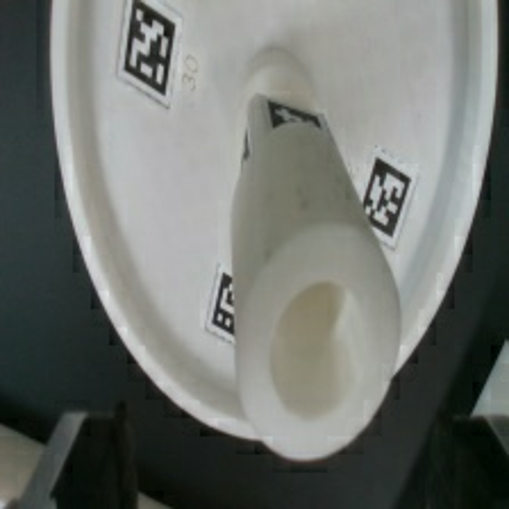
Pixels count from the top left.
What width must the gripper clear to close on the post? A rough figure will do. It measures about 4 centimeters.
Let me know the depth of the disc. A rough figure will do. 19 centimeters from the camera.
